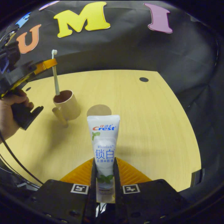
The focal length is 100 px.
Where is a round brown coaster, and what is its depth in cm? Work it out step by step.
Location: (99, 109)
Opposite edges: (87, 110), (111, 109)
Apparent size = √((111 - 87)² + (110 - 109)²) = 24 px
True size ≈ 8.9 cm
Depth = focal length · true size / apparent size = 100 · 8.9 / 24 = 37.1 cm
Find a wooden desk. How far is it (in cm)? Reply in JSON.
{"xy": [150, 124], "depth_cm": 32.3}
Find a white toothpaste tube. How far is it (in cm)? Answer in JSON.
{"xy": [103, 140], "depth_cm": 12.8}
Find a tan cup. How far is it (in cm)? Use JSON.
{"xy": [67, 105], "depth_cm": 29.9}
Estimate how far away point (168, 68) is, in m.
0.519
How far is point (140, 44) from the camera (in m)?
0.435
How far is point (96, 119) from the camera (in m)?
0.140
